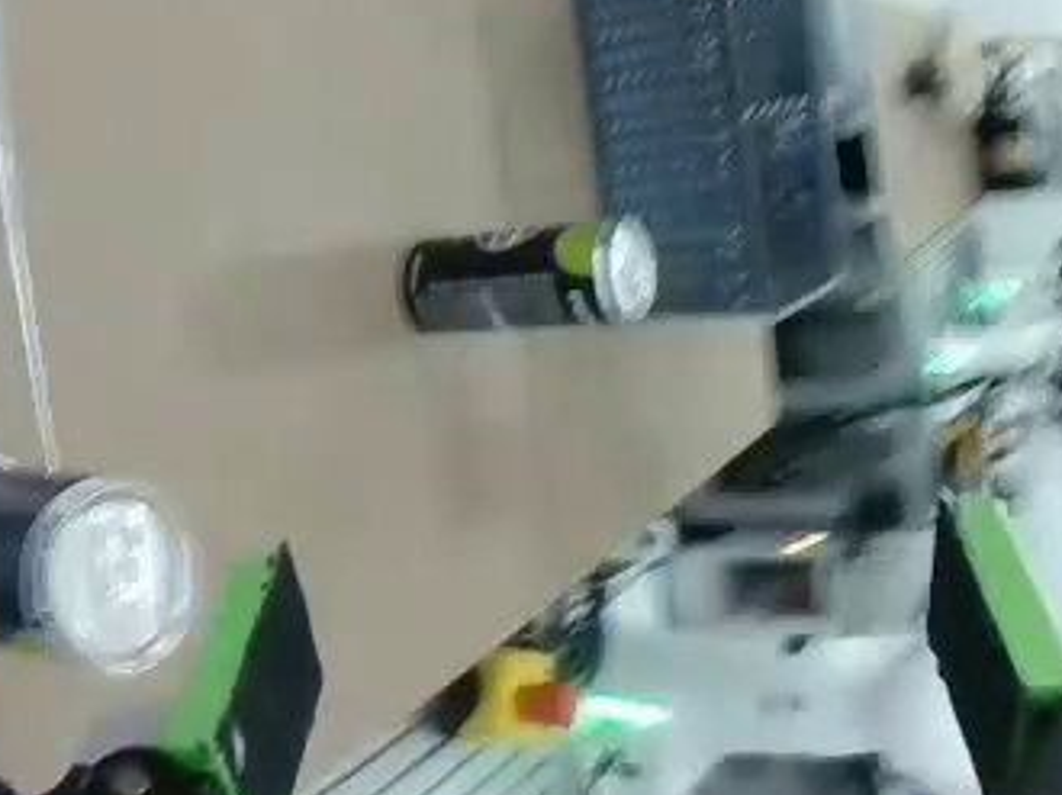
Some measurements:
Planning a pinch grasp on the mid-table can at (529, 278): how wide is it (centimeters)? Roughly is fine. 5
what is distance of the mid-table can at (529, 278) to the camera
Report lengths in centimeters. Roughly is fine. 63
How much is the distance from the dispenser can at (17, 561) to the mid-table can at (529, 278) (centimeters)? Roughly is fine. 38
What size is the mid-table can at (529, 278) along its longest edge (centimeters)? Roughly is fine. 15
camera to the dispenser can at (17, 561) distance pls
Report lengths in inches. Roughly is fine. 11
